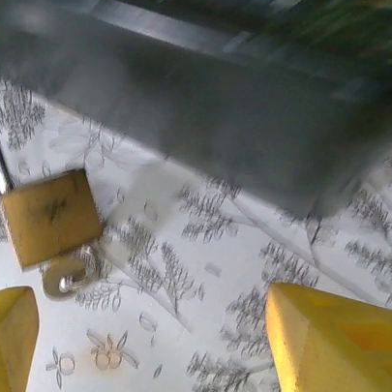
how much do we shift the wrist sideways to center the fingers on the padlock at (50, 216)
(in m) left: 0.032 m
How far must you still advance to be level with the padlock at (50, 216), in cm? 3.2 cm
